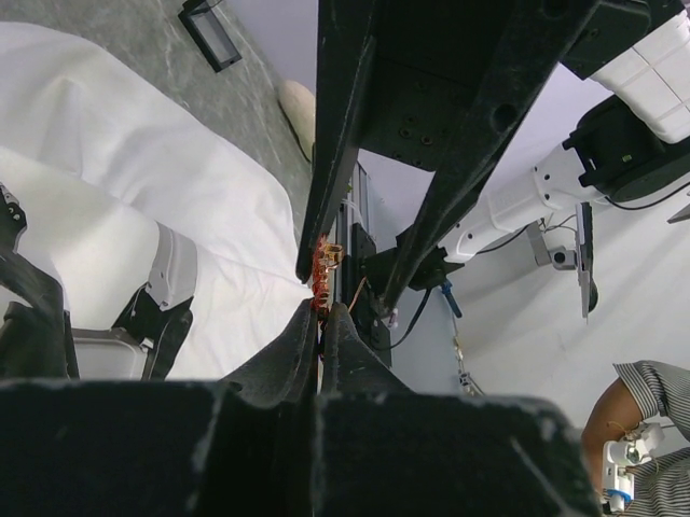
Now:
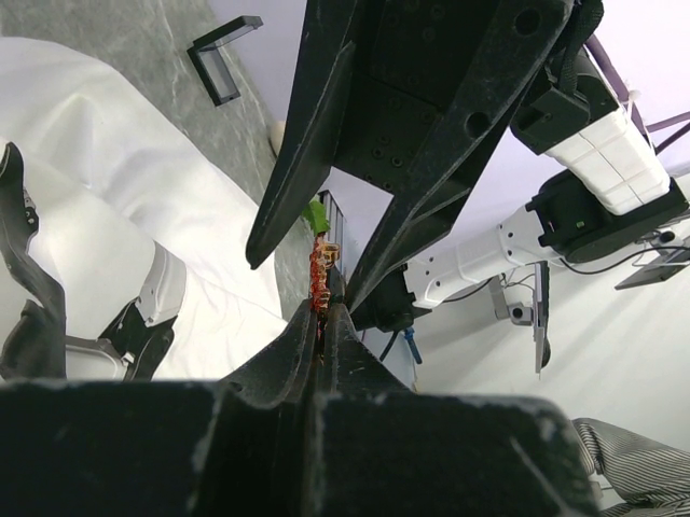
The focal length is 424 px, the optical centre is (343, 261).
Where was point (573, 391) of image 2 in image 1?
[624, 333]
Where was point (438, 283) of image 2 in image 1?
[470, 236]
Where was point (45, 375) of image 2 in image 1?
[43, 375]
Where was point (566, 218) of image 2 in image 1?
[610, 153]
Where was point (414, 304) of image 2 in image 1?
[446, 259]
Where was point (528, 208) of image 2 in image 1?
[566, 146]
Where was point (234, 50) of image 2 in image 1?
[230, 9]
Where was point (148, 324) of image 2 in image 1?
[163, 308]
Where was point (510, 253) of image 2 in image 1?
[547, 197]
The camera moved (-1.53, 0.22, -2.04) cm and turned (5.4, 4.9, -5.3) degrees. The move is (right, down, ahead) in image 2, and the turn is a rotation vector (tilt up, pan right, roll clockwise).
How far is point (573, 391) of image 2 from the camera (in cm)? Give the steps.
In image 1: (624, 333)
Lens distortion: small
With the camera's turn undone = (624, 333) rotated by (-5.4, -4.9, 5.3) degrees = (571, 394)
Shift in y = 394 − 391 = 3 px, too small to triangulate
Depth ≈ 153.1 cm
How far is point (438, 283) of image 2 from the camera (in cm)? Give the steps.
In image 1: (470, 236)
Lens distortion: small
With the camera's turn undone = (470, 236) rotated by (-5.4, -4.9, 5.3) degrees = (431, 286)
Shift in x = 431 − 438 = -7 px, too small to triangulate
Depth ≈ 56.5 cm
